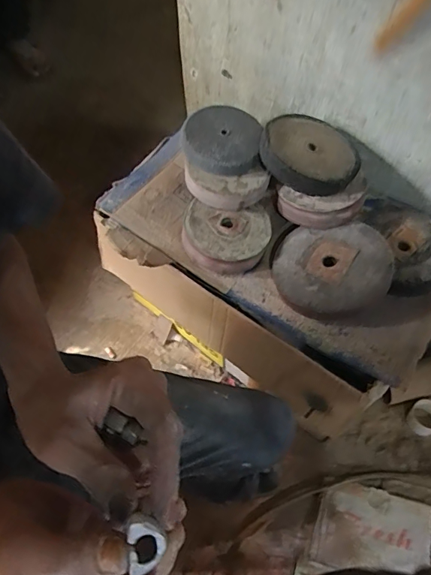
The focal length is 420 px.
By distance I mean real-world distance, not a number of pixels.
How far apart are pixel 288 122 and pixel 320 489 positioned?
0.729 metres

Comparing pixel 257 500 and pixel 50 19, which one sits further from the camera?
pixel 50 19

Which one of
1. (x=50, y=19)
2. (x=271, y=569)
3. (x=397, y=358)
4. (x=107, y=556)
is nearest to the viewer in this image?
(x=107, y=556)

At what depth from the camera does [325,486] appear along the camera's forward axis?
86.8 cm

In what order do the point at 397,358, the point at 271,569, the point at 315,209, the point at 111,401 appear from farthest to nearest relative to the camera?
the point at 271,569
the point at 315,209
the point at 397,358
the point at 111,401

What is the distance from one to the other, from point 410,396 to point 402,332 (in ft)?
1.171

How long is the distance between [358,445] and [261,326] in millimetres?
432

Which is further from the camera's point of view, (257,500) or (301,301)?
(257,500)

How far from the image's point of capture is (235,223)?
0.732 metres

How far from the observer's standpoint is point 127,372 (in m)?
0.231

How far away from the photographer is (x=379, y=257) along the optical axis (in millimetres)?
657

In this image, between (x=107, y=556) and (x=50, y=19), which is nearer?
(x=107, y=556)

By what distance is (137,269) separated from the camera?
31.74 inches

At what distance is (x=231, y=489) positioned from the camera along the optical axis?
2.819 feet

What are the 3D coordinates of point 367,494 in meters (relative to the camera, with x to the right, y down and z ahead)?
(0.318, 0.432, 0.871)

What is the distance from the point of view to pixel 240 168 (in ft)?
2.339

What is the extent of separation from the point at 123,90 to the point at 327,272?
1.351 m

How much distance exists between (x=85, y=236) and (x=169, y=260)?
51.9 centimetres

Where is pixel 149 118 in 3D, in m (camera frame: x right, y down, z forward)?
(-0.254, -0.646, 1.590)

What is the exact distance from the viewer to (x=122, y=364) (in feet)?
0.785

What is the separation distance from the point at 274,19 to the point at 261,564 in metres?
0.986

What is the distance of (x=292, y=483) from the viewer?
87.8 centimetres

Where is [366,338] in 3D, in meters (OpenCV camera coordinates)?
(0.239, 0.080, 0.660)
